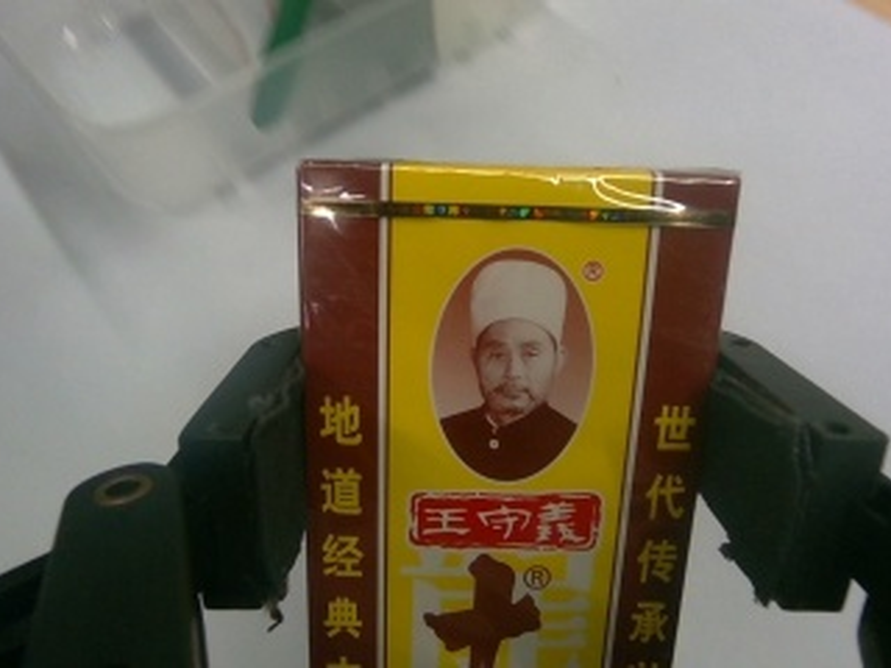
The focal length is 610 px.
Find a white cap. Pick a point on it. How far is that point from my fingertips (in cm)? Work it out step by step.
Where the fingertips would meet: pixel (492, 368), depth ~ 11.2 cm
White cap: pixel (516, 290), depth ~ 8.3 cm
Ahead = object depth - fingertip depth = 8.3 - 11.2 = -2.9 cm
Right of the fingertips ~ 0.1 cm
Down from the fingertips ~ -1.2 cm
Total distance = sqrt(ahead**2 + right**2 + down**2) = sqrt((-2.9)**2 + 0.1**2 + (-1.2)**2) = 3.1 cm
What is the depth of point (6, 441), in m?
0.196
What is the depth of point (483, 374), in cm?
8.5
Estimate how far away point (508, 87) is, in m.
0.269
